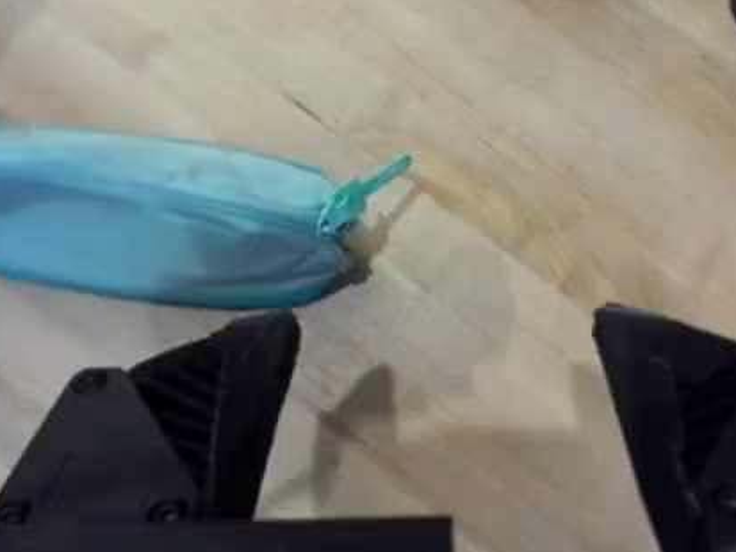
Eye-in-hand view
Prompt: Which has the larger distance to the camera, the point at (717, 225) or the bag located at (114, 216)?
Response: point at (717, 225)

Prompt: From where this photo was taken, how far away is the point at (703, 143)? [cm] Roughly is fine.
Response: 37

Prompt: What is the Euclidean distance between the point at (214, 294) and the point at (686, 150)? [cm] Roughly is fine.
Response: 28

Prompt: Say the depth of the point at (209, 267). [cm] Roughly is fine.
Response: 33

